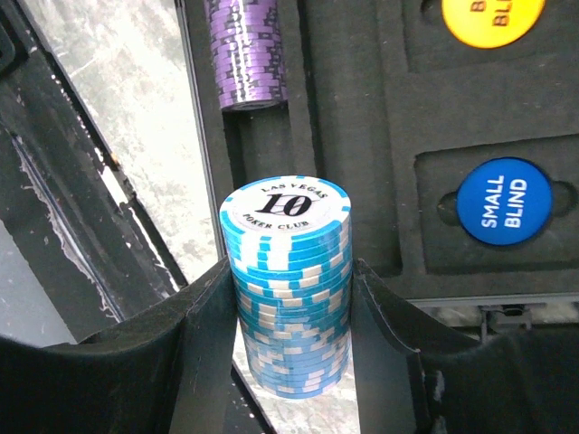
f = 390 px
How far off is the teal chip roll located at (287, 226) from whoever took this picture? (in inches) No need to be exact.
4 inches
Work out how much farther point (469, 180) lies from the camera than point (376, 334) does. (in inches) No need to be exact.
5 inches
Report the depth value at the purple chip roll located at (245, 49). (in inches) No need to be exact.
8 inches
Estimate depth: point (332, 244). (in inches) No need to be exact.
4 inches
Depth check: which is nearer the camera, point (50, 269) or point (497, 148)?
point (497, 148)
